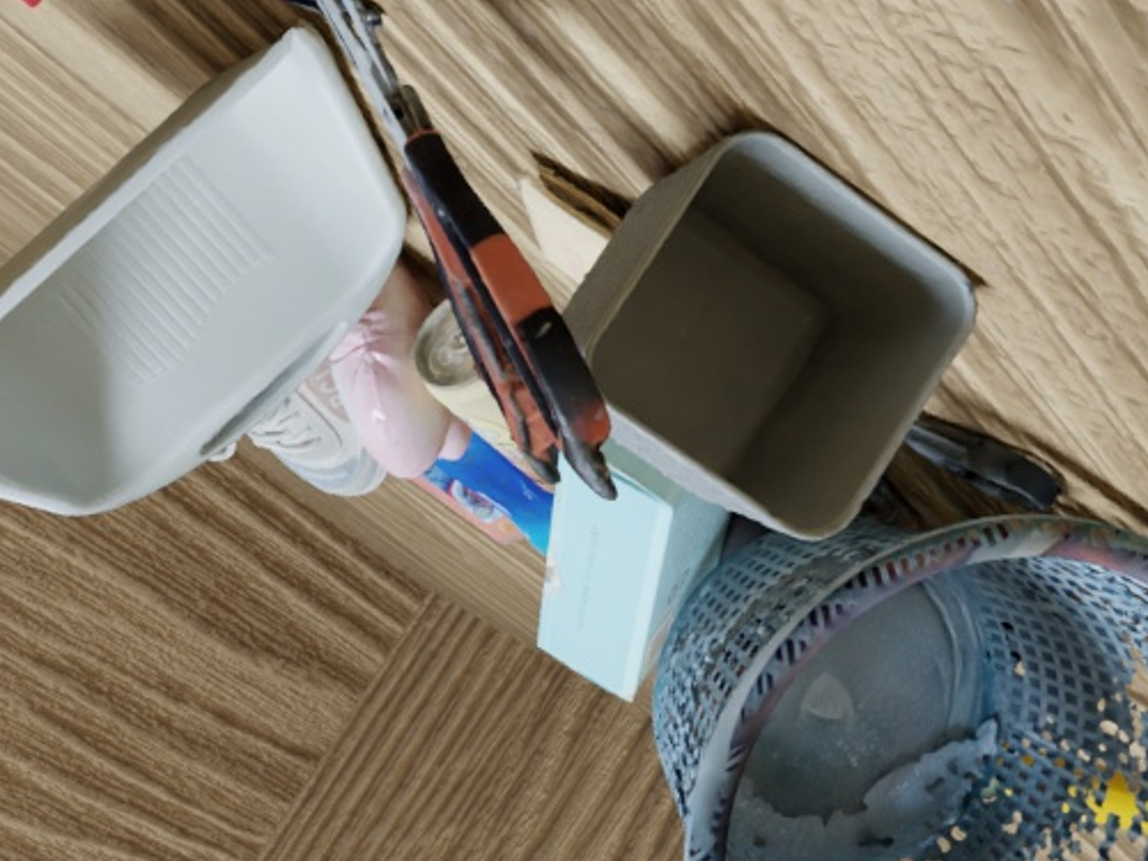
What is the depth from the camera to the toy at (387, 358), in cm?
107.3
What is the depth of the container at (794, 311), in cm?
63.4
